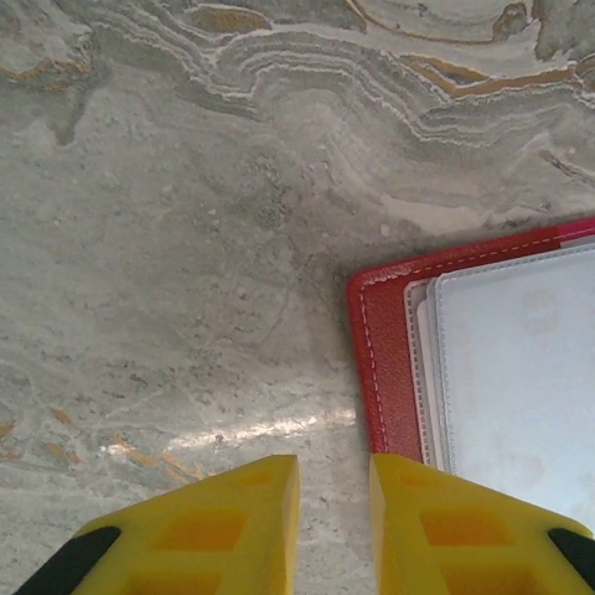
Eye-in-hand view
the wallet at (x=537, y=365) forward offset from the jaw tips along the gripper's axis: 3.8 centimetres
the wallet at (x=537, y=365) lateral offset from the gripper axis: Right: 5.3 centimetres
